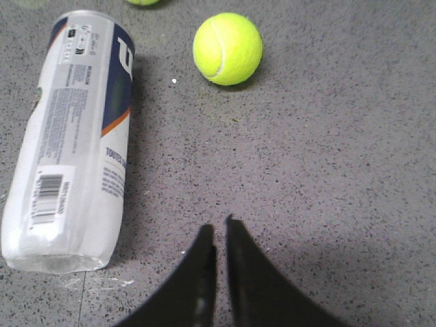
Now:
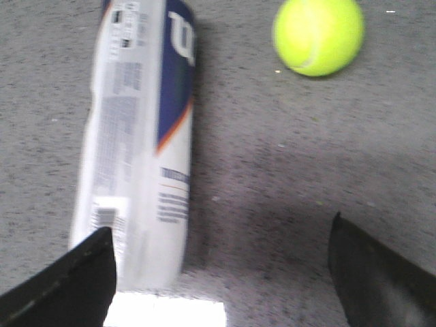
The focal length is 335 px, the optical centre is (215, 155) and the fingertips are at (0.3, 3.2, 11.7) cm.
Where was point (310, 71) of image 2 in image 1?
[223, 77]
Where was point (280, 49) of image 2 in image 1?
[197, 63]
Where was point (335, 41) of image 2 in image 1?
[239, 49]
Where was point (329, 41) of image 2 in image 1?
[234, 49]
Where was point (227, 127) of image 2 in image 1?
[157, 132]
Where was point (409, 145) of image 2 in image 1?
[314, 132]
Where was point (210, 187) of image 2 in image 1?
[141, 183]
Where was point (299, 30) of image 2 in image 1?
[209, 43]
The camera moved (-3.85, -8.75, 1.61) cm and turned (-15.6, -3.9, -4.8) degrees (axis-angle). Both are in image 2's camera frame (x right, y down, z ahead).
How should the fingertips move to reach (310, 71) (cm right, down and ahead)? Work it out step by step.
Match in image 1: (223, 77)
Lens distortion: small
With the camera's turn undone = (223, 77) rotated by (15.6, 3.9, 4.8) degrees = (260, -27)
Parallax in y = -27 − 71 = -98 px
Pixels from centre = -27 − 155 = -182 px
Depth = (focal length × move down − pixels from centre × move ahead) ÷ parallax = (335 × (-8.75) − (-182) × 1.61) ÷ (-98) = (-2931.25 − (-293.02)) ÷ (-98) = -2638.23 ÷ (-98) = 26.9 cm
Right of the camera = (x − centre x) × depth ÷ focal length = (310 − 215) × 26.9 ÷ 335 = 7.6 cm
Down from the camera = (y − centre y) × depth ÷ focal length = (71 − 155) × 26.9 ÷ 335 = -6.7 cm
Offset = (right, down, depth) − fingertips = (7.6, -6.7, 26.9) − (0.3, 3.2, 11.7) = (7.3, -9.9, 15.2) cm
Between the fingers? no
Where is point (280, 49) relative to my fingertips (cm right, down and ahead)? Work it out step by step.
Match in image 1: (197, 63)
Lens distortion: small
With the camera's turn undone = (197, 63) rotated by (15.6, 3.9, 4.8) degrees = (232, -46)
Parallax in y = -46 − 49 = -95 px
Pixels from centre = -46 − 155 = -201 px
Depth = (focal length × move down − pixels from centre × move ahead) ÷ parallax = (335 × (-8.75) − (-201) × 1.61) ÷ (-95) = (-2931.25 − (-323.61)) ÷ (-95) = -2607.64 ÷ (-95) = 27.4 cm
Right of the camera = (x − centre x) × depth ÷ focal length = (280 − 215) × 27.4 ÷ 335 = 5.3 cm
Down from the camera = (y − centre y) × depth ÷ focal length = (49 − 155) × 27.4 ÷ 335 = -8.7 cm
Offset = (right, down, depth) − fingertips = (5.3, -8.7, 27.4) − (0.3, 3.2, 11.7) = (5.0, -11.9, 15.7) cm
Between the fingers? no
